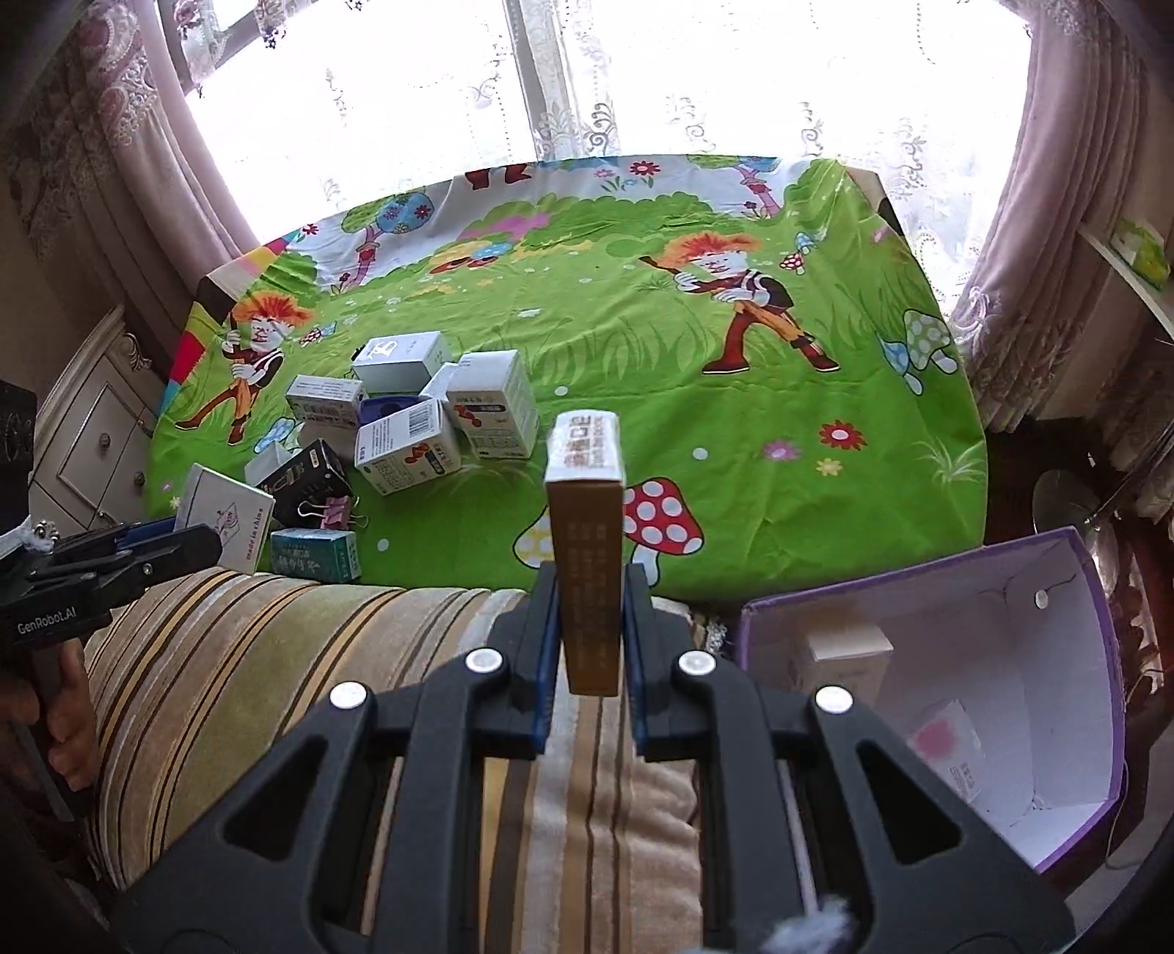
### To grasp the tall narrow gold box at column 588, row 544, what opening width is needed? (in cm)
1.4

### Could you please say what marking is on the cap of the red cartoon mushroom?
White polka dots

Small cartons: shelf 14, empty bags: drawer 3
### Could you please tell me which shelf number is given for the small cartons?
The small cartons go on shelf 14.

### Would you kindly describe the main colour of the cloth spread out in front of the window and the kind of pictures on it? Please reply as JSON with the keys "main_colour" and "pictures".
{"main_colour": "green", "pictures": "cartoon characters, mushrooms and flowers"}

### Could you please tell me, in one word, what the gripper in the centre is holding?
Box

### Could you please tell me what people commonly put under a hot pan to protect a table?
A trivet or heatproof mat

